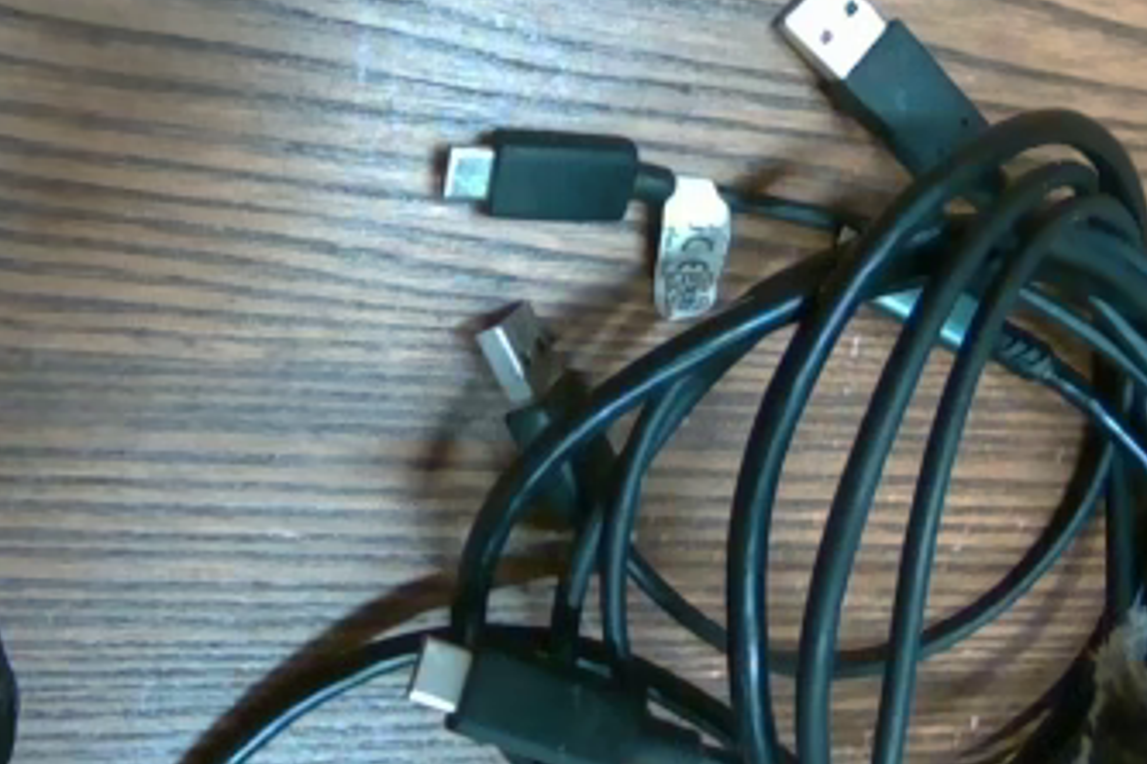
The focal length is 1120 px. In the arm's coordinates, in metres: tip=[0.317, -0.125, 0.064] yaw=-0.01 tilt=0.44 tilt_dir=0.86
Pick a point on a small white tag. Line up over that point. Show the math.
Small white tag: pixel (697, 218)
Going straight down, the gripper lands at: (416, 457)
Gap right in the picture ≈ 0.041 m
Gap up in the picture ≈ 0.035 m
Picture right, in the arm's axes = (cos(yaw), sin(yaw)) = (cos(-0.01), sin(-0.01)) = (1.000, -0.010)
Picture up, in the arm's axes = (-sin(yaw), cos(yaw)) = (0.010, 1.000)
Move = gap right × picture right + gap up × picture up = 0.041 × (1.000, -0.010) + 0.035 × (0.010, 1.000) = (0.041, 0.035) m
New position = tip + move = (0.317, -0.125) + (0.041, 0.035) = (0.358, -0.090) m
Distance to move = √(0.041² + 0.035²) = 0.054 m
Lined up already (within 0.02 m)? 0.054 ≥ 0.02, so no
